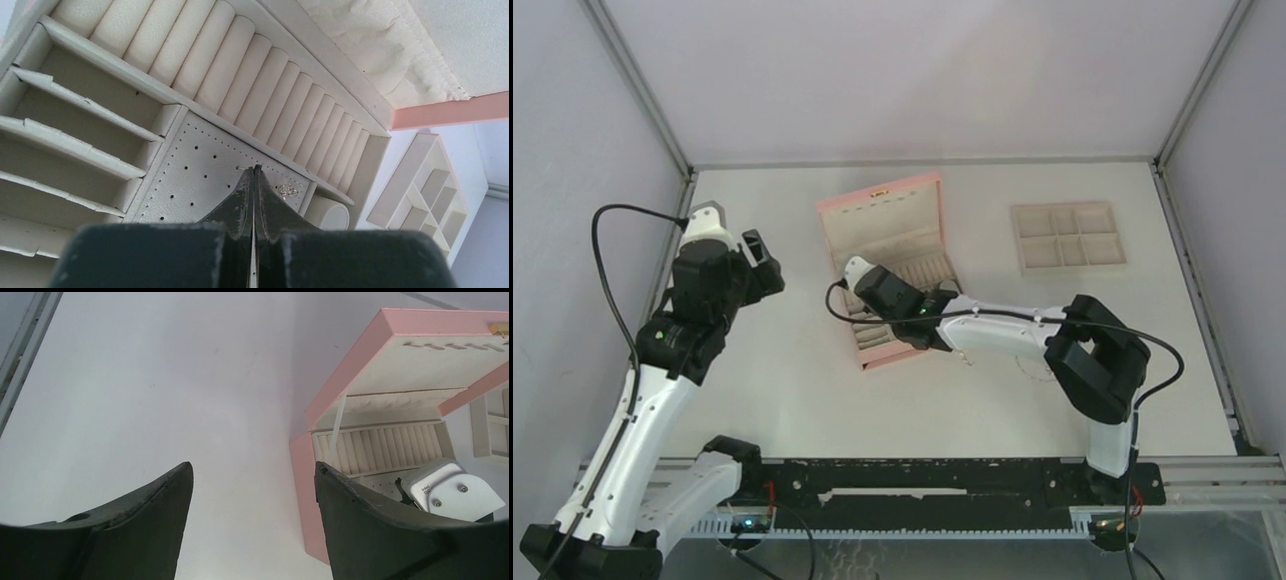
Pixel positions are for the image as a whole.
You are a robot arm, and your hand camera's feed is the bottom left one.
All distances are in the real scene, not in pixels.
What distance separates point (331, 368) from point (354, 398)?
0.565 feet

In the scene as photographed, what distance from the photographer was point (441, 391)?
348 millimetres

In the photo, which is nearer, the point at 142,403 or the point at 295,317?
the point at 142,403

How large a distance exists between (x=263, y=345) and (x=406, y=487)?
0.330 m

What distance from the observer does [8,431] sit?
0.333 metres

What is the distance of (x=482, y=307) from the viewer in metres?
0.576

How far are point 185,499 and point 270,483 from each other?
0.273m

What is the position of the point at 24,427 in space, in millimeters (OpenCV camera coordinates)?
(-306, -12, 338)

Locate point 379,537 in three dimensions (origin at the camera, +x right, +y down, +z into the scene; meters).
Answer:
(0.035, 0.028, 0.072)

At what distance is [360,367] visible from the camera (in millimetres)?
229

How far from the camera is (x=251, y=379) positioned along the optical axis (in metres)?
0.427

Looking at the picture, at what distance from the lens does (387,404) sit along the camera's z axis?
345 mm

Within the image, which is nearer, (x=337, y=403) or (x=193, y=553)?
(x=337, y=403)

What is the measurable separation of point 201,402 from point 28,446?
9.20 inches

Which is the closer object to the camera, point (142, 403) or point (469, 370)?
point (469, 370)

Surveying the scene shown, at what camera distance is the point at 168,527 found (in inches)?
4.20

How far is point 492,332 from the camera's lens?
21.4 centimetres

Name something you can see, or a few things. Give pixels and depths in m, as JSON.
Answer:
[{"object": "pink box", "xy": [300, 466], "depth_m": 0.380}]
